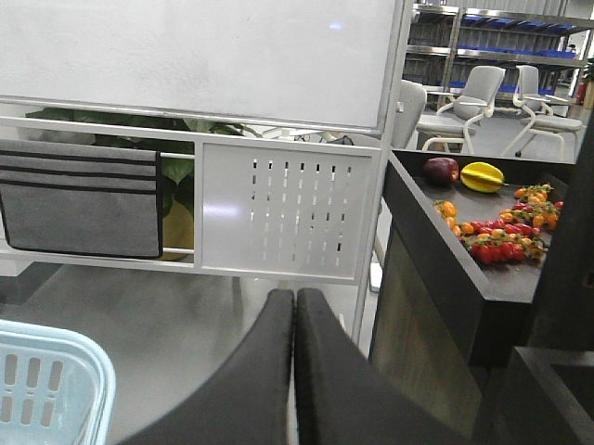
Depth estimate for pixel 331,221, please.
1209 mm

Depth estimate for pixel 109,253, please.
1239 mm

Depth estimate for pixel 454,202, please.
1080 mm

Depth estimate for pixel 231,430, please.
60 mm

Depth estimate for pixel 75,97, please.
1094 mm

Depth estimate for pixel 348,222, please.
1209 mm

